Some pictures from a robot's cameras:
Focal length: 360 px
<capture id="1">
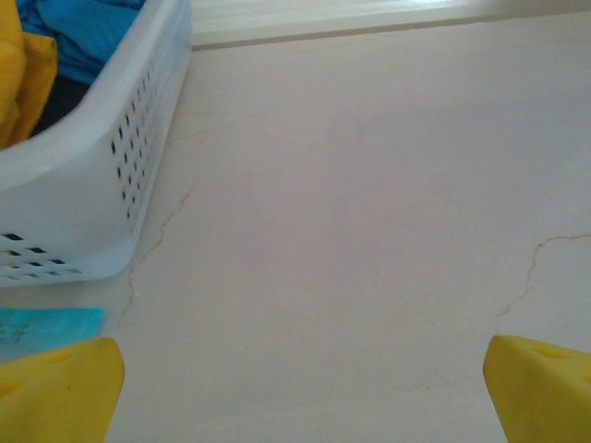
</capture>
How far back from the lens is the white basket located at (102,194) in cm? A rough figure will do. 14 centimeters
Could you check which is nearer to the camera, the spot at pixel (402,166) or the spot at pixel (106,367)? the spot at pixel (106,367)
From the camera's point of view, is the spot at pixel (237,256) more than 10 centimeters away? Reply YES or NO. YES
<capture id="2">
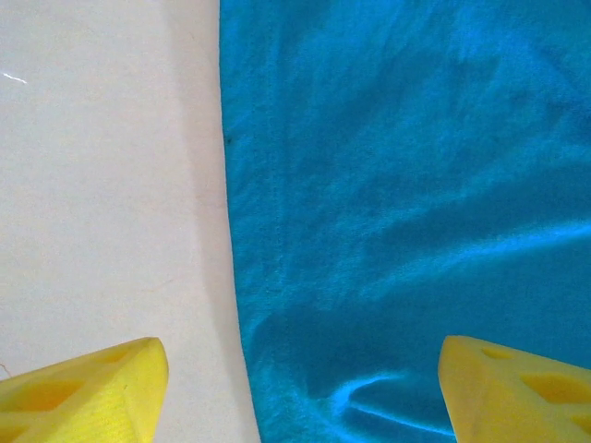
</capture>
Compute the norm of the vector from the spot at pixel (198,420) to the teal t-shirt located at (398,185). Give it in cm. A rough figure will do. 14 centimeters
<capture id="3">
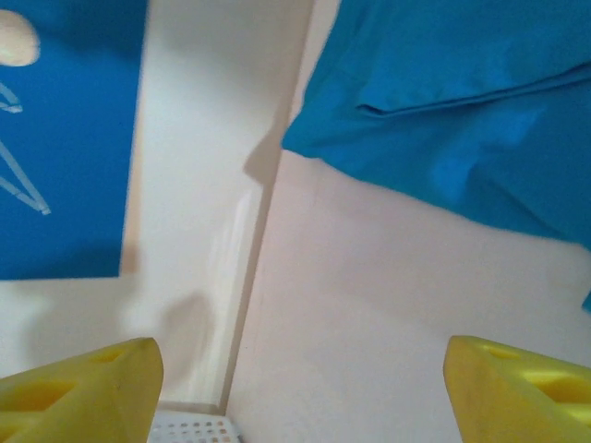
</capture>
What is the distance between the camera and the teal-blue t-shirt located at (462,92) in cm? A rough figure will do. 17 centimeters
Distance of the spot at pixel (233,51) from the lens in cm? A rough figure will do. 32 centimeters
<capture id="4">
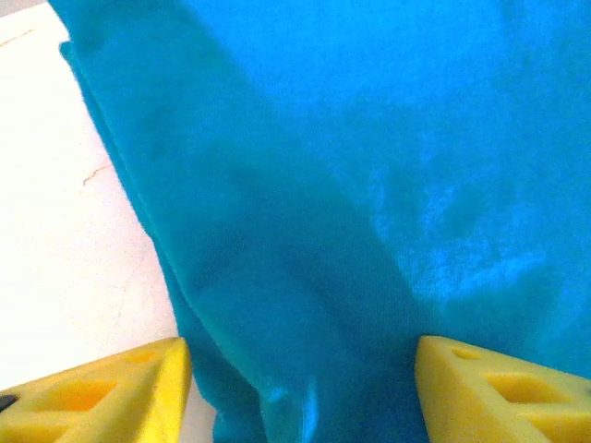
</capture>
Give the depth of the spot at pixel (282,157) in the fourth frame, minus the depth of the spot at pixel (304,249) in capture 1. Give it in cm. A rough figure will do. -11 centimeters
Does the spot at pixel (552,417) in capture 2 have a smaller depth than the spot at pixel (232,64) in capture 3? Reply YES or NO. YES
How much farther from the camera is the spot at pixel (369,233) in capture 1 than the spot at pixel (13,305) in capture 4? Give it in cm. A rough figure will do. 10 centimeters
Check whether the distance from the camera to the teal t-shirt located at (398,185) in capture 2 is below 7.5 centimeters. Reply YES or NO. NO
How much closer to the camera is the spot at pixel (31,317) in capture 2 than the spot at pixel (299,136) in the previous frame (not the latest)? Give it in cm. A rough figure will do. 10 centimeters
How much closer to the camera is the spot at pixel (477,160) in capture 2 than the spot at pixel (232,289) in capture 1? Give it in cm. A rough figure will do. 6 centimeters
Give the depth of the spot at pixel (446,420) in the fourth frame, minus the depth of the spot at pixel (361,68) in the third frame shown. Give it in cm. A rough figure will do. -16 centimeters
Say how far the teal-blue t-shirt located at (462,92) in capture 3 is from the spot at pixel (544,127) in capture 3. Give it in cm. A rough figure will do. 4 centimeters
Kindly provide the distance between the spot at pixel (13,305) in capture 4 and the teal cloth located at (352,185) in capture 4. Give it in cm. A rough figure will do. 11 centimeters
